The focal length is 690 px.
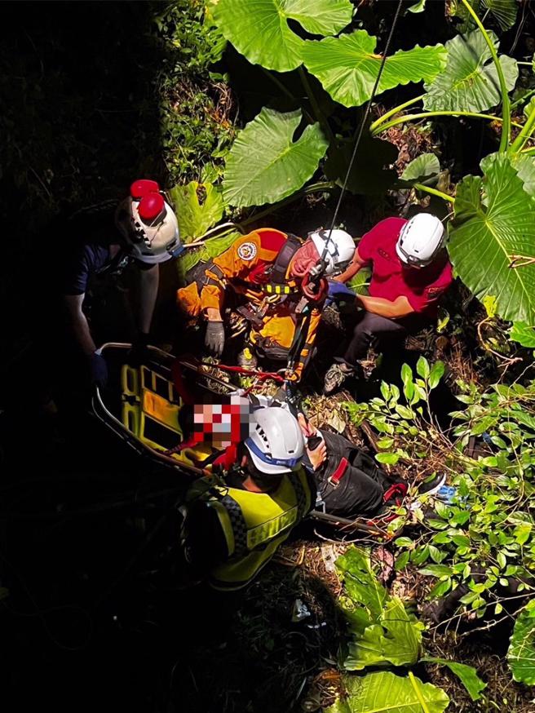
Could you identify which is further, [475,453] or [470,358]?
[470,358]

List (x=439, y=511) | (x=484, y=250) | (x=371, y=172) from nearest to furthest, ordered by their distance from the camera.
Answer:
(x=439, y=511) → (x=484, y=250) → (x=371, y=172)

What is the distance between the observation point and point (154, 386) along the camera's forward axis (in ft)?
8.24

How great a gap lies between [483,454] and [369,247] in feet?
3.66

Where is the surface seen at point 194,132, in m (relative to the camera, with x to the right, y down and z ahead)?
(-0.39, -1.20, 3.69)

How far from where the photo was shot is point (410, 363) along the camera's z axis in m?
4.00

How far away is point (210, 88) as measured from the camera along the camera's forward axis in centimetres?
376

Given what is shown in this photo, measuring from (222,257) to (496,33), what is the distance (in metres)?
2.78

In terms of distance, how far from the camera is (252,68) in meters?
3.60

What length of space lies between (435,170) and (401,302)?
1031 millimetres

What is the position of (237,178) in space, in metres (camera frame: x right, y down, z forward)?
(-0.14, -0.81, 3.15)

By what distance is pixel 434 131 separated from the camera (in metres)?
4.46

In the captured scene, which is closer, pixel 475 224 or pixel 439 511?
pixel 439 511

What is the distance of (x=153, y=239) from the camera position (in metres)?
2.36

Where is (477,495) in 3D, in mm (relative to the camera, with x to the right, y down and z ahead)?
(733, 485, 2406)

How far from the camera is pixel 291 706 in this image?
9.95 ft

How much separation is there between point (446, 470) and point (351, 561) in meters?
0.74

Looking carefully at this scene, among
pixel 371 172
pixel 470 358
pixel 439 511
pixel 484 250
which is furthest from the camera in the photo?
pixel 470 358

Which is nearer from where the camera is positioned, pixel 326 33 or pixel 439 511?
pixel 439 511

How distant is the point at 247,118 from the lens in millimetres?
3771

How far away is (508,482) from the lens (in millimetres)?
2338

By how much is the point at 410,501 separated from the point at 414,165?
202 centimetres

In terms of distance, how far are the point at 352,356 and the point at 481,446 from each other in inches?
30.0
